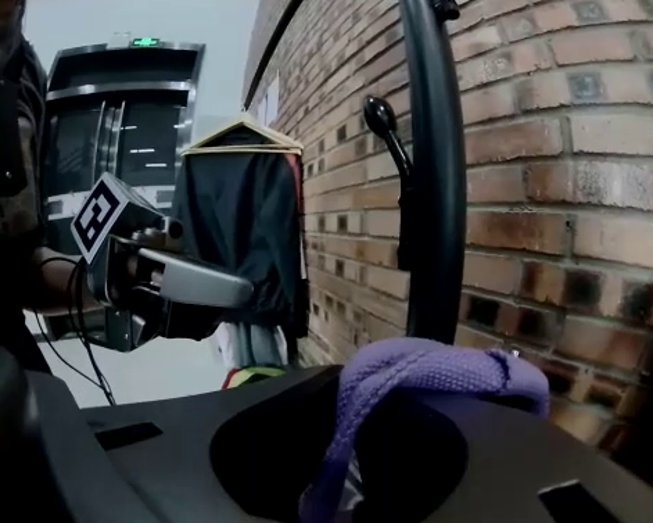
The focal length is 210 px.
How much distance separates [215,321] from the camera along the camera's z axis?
0.649 ft

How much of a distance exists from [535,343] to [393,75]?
542 millimetres

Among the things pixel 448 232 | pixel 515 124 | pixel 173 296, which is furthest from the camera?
pixel 515 124

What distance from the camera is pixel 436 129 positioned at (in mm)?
86

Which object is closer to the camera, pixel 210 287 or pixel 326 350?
pixel 210 287

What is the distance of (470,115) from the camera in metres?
0.231

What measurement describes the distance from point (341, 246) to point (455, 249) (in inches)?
18.43

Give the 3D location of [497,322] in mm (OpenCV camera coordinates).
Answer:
(242, 90, 239)

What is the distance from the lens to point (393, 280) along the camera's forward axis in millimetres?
416

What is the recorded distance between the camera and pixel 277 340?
35.05 inches

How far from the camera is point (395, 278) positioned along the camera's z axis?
1.340 ft

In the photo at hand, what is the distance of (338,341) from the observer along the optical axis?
63.8 cm

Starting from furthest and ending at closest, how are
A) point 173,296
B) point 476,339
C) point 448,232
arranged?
point 476,339 > point 173,296 > point 448,232

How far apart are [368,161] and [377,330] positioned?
0.394 meters

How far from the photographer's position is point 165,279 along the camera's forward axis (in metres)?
0.146

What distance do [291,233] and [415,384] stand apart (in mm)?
678

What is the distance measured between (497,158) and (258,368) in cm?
98.9

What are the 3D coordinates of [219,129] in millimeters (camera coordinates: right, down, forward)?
(-396, -473, 655)

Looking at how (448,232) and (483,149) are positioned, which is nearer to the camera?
(448,232)

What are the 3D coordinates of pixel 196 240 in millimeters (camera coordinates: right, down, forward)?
(-451, -70, 673)

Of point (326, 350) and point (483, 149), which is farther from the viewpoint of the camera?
point (326, 350)

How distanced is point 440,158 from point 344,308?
1.738 feet

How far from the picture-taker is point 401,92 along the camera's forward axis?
1.080 ft
